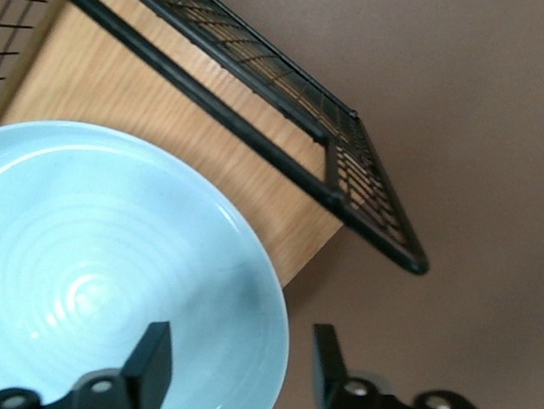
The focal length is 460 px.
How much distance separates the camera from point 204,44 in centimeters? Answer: approximately 14.2 cm
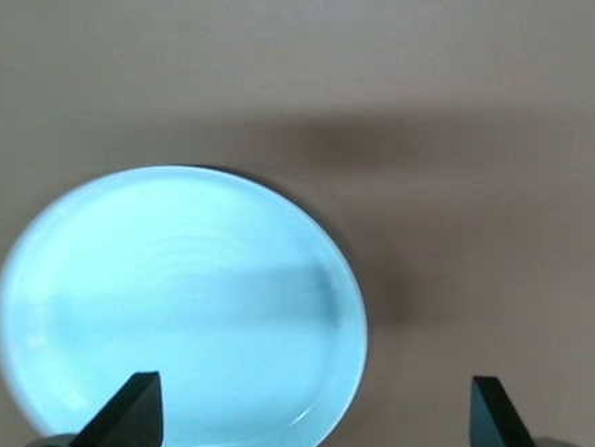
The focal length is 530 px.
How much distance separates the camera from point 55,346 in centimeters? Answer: approximately 30.0 cm
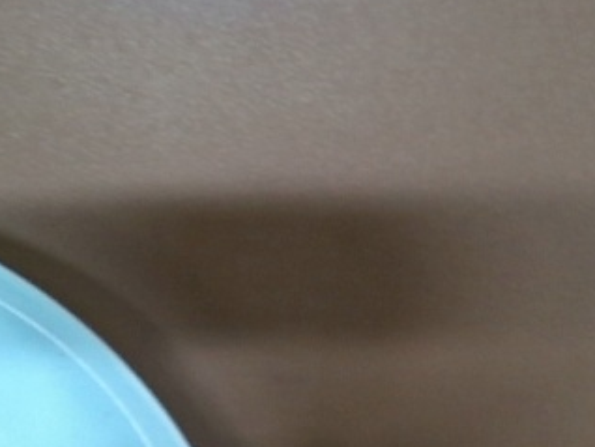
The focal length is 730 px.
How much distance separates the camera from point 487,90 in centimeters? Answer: approximately 14.0 cm
